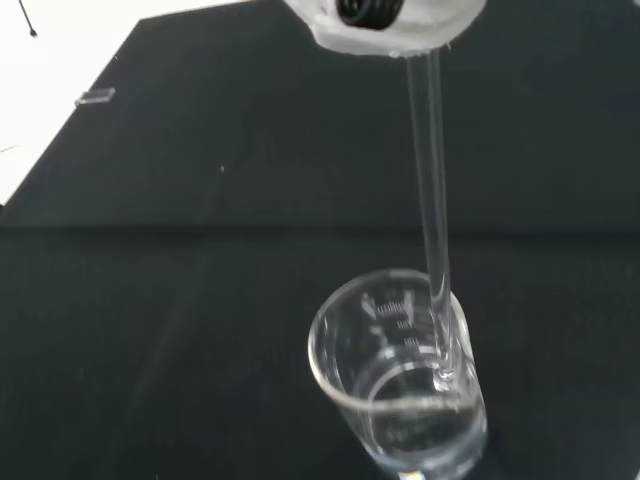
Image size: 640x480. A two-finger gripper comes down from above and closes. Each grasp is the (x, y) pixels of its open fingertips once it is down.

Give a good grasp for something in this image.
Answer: [[305, 403], [491, 330]]

